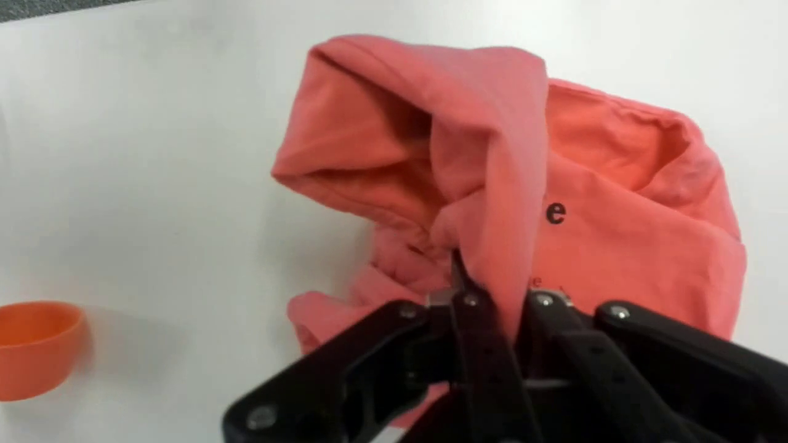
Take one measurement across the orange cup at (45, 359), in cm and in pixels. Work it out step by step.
Real span ≈ 5.9 cm
Edges: (45, 301), (45, 392)
Span in pixels = 392 - 301 = 91 px
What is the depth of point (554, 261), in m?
0.280
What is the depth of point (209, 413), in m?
0.313
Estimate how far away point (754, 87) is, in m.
0.312
